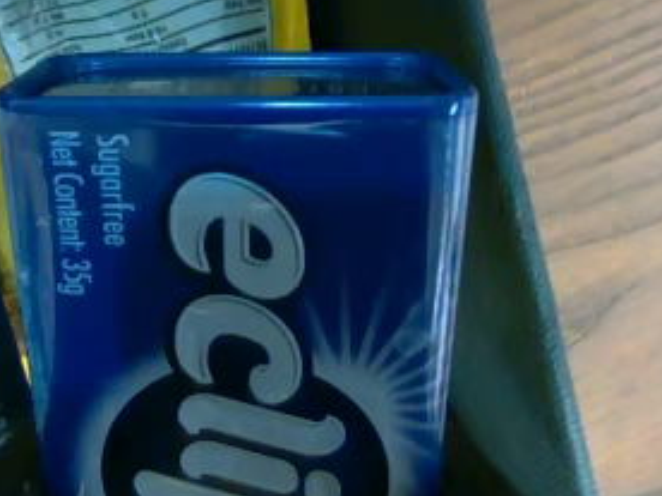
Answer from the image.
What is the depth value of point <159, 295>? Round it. About 7 cm from the camera.
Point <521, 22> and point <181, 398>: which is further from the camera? Point <521, 22> is further away.
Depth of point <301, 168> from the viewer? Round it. Roughly 6 cm.
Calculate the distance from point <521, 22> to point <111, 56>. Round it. Estimated: 12 cm.
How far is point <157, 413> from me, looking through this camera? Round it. 7 cm.
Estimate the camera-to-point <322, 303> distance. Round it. 7 cm or so.
